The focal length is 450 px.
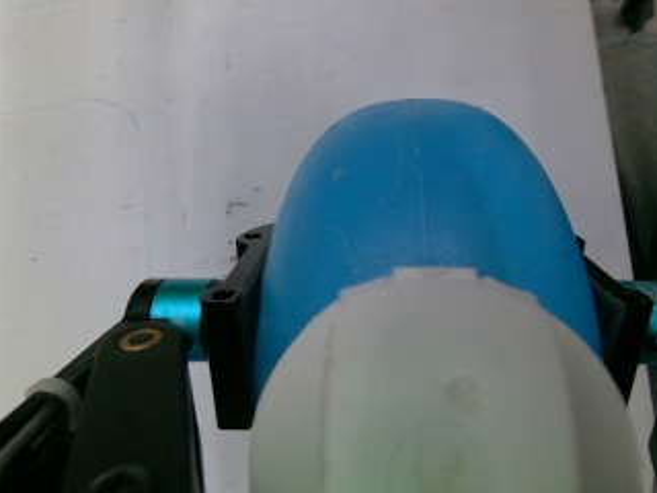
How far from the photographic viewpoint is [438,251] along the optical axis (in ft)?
0.255

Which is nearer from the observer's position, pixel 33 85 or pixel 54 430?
pixel 54 430

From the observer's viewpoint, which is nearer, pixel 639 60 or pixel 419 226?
pixel 419 226

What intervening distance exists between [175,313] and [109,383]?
2.6cm

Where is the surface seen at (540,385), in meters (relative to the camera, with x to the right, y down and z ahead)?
(0.029, 0.019, 0.058)

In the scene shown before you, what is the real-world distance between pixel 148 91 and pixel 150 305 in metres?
0.254

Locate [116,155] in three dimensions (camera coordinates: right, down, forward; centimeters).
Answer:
(-14.1, -6.1, 30.9)

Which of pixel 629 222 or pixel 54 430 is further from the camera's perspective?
pixel 629 222

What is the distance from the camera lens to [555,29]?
27.6cm

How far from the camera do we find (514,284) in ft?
0.254

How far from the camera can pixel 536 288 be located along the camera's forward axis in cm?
7.9

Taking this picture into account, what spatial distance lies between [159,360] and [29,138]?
0.309m

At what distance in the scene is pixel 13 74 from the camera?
0.323 m

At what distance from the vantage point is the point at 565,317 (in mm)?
80

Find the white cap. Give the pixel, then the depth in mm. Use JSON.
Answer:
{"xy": [444, 391], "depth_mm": 58}

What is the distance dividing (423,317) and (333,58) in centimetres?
26.5

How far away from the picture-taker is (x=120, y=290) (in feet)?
0.990

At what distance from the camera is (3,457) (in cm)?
7.0
